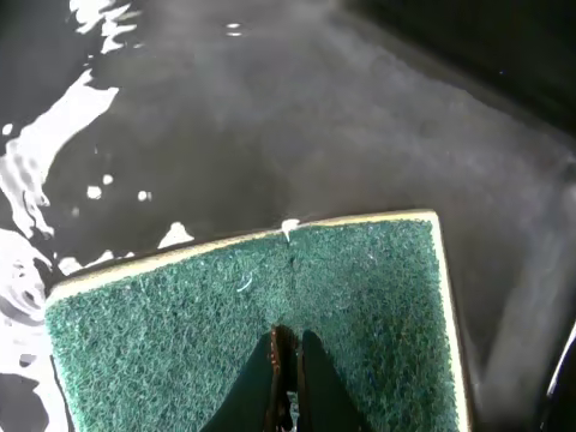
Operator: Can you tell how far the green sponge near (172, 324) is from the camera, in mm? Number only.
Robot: 110
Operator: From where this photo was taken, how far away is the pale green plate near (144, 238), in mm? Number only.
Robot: No pale green plate in this image
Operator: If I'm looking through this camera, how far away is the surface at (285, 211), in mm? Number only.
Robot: 112
